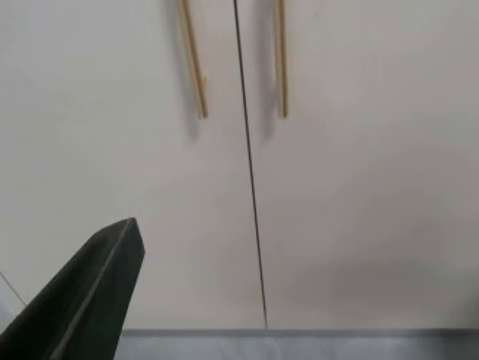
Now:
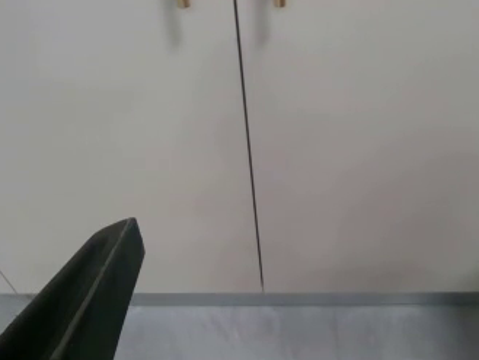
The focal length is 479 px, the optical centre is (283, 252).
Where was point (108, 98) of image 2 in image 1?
[134, 178]
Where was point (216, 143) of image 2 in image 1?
[227, 212]
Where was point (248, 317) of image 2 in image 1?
[252, 347]
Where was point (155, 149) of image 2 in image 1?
[173, 217]
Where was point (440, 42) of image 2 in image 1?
[420, 138]
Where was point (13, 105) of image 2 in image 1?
[52, 183]
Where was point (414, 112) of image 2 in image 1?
[399, 189]
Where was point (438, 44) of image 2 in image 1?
[419, 139]
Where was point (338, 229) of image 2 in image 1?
[334, 279]
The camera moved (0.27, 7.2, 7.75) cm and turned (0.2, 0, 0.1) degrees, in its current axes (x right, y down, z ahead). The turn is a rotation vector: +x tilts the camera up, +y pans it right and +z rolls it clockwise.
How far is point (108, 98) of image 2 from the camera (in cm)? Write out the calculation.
In image 1: (134, 178)
Lens distortion: small
Corrected for the turn = (134, 178) rotated by (-0.2, 0, -0.1) degrees = (134, 180)
Parallax in y = 180 - 98 = 82 px
Pixels from centre = 180 - 252 = -72 px
Depth = (focal length * move down - pixels from centre * move ahead) / parallax = (479 * 7.2 - (-72) * 7.75) / 82 = (3448.8 - (-558)) / 82 = 4006.8 / 82 = 48.9 cm
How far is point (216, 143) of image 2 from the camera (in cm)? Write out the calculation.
In image 1: (227, 212)
Lens distortion: small
Corrected for the turn = (227, 212) rotated by (-0.2, 0, -0.1) degrees = (227, 214)
Parallax in y = 214 - 143 = 71 px
Pixels from centre = 214 - 252 = -38 px
Depth = (focal length * move down - pixels from centre * move ahead) / parallax = (479 * 7.2 - (-38) * 7.75) / 71 = (3448.8 - (-294.5)) / 71 = 3743.3 / 71 = 52.7 cm
